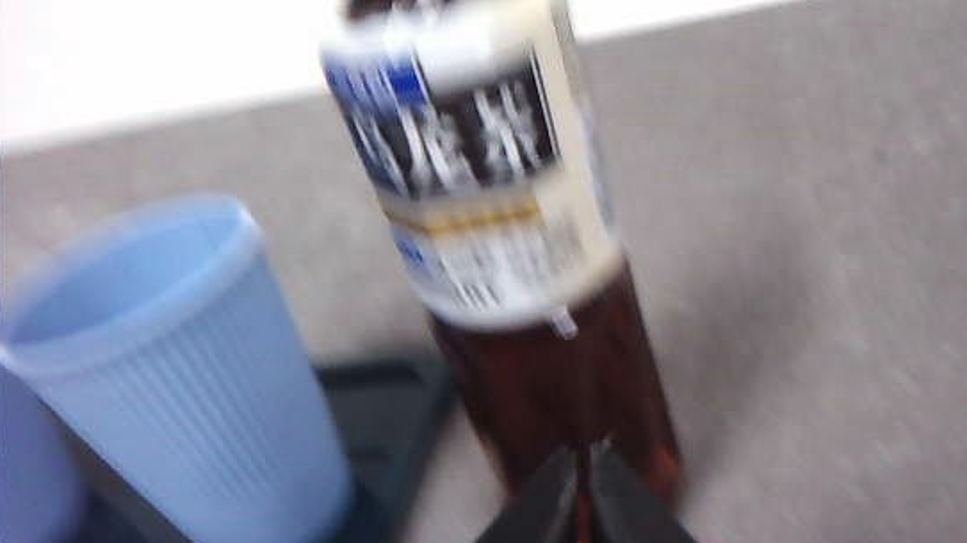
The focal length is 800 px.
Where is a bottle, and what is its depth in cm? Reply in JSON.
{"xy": [451, 70], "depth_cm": 18.1}
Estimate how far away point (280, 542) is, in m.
0.280
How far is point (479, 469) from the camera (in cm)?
30.1
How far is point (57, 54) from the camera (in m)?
0.755
